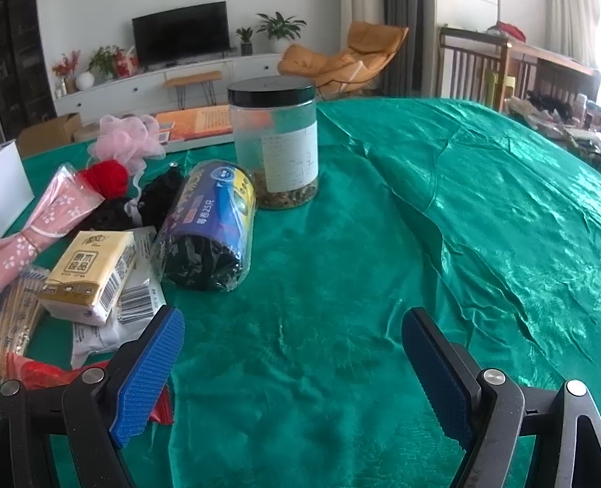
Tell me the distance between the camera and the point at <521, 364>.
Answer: around 0.162 m
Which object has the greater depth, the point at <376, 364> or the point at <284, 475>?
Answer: the point at <376, 364>
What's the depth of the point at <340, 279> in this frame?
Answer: around 0.236 m
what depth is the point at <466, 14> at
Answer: around 1.853 m
